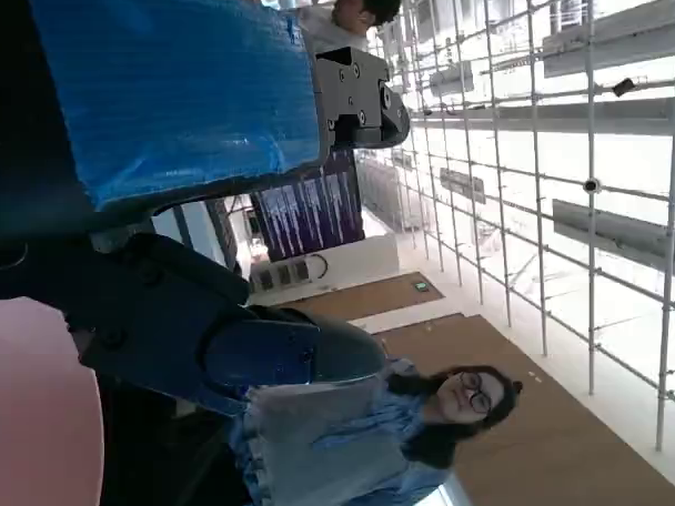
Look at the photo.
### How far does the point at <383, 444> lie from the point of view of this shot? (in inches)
49.1 in.

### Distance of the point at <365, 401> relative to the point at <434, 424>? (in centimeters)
20.9 cm.

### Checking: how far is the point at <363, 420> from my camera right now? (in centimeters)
125.9 cm.

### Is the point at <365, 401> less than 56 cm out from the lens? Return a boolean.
False

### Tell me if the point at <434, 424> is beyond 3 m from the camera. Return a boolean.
False

